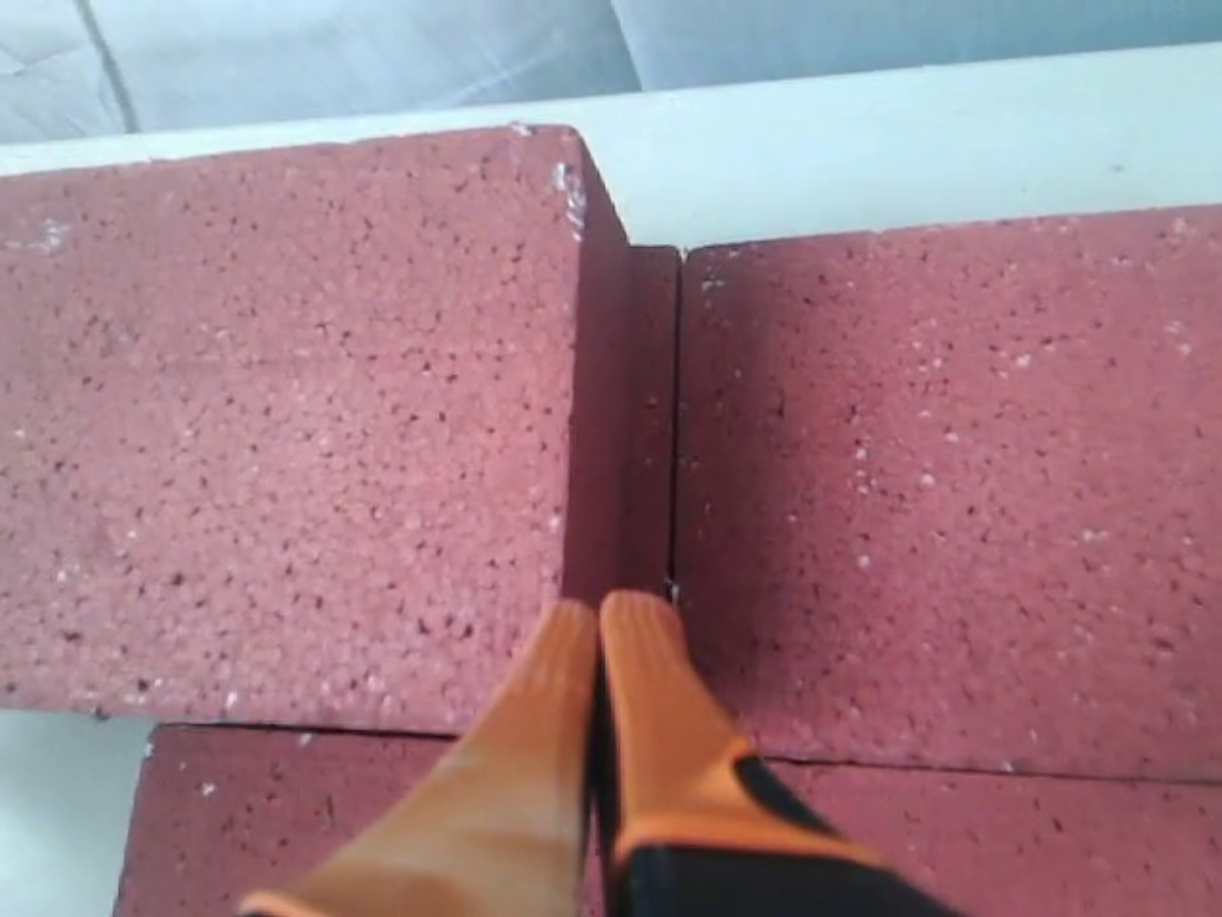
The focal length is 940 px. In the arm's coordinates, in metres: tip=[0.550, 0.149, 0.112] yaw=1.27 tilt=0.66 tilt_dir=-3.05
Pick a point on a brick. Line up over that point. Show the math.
Brick: pixel (951, 428)
Spot straight below the gripper: (710, 664)
Offset right in the picture ≈ 0.053 m
Offset up in the picture ≈ 0.050 m
Picture right, in the arm's axes = (cos(yaw), sin(yaw)) = (cos(1.27), sin(1.27)) = (0.296, 0.955)
Picture up, in the arm's axes = (-sin(yaw), cos(yaw)) = (-0.955, 0.296)
Move = offset right × picture right + offset up × picture up = 0.053 × (0.296, 0.955) + 0.050 × (-0.955, 0.296) = (-0.032, 0.065) m
Goal = tip + move = (0.550, 0.149) + (-0.032, 0.065) = (0.518, 0.214) m
Length of the move = √((-0.032)² + 0.065²) = 0.072 m
Lined up before moving (within 0.02 m)? 0.072 ≥ 0.02, so no
